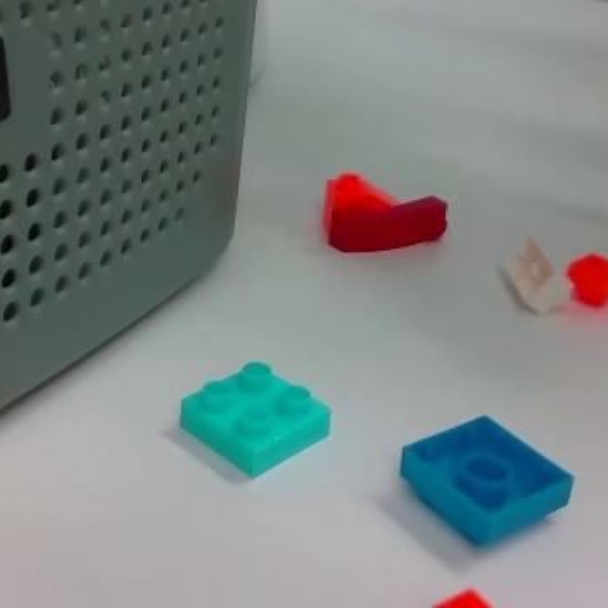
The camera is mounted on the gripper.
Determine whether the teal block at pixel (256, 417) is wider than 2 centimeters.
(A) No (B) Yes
B

